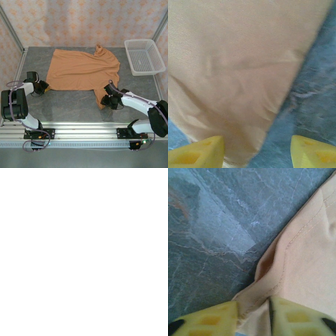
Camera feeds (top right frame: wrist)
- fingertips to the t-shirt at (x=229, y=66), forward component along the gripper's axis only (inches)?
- 0.8 inches forward.
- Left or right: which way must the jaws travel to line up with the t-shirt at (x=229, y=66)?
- The t-shirt at (x=229, y=66)? left.
